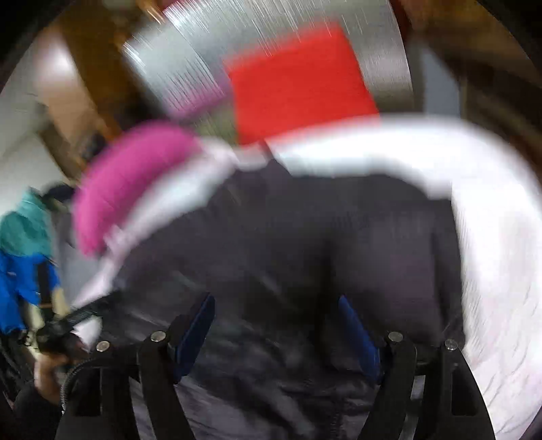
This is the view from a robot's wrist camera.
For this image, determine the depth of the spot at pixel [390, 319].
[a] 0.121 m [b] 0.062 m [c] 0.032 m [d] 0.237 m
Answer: a
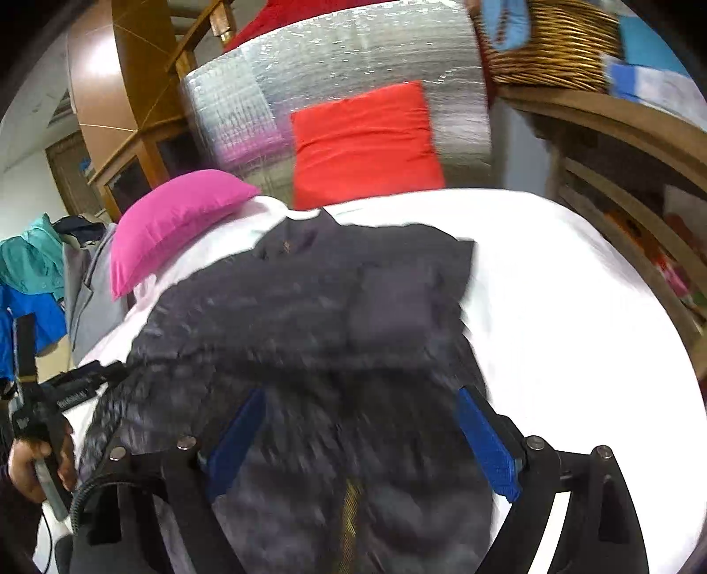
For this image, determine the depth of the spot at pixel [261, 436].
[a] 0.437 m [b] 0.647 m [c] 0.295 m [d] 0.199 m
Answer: d
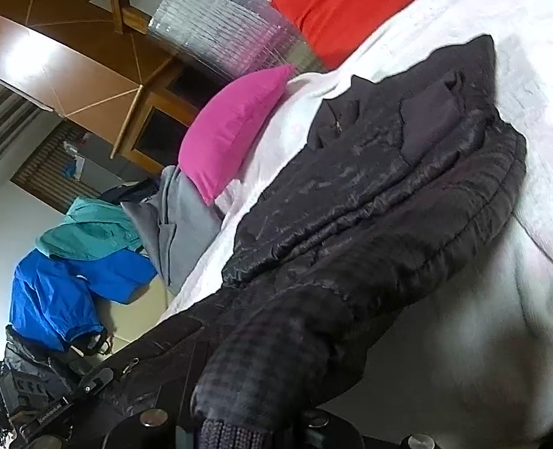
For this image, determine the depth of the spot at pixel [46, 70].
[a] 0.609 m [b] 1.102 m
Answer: b
